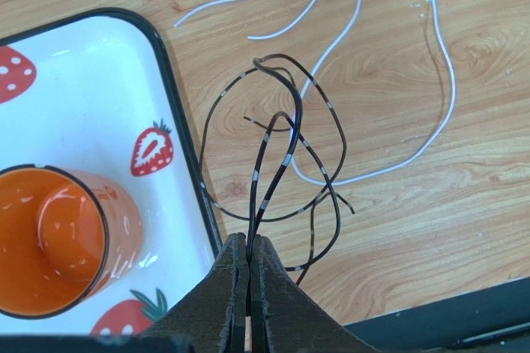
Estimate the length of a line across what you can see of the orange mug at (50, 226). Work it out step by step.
Real size ≈ 9.1 cm
Edge pixels: (4, 313), (80, 172)
Apparent size = √((80 − 4)² + (313 − 172)²) = 160 px
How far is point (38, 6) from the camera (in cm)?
36.5
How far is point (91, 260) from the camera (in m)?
0.35
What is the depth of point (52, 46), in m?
0.36
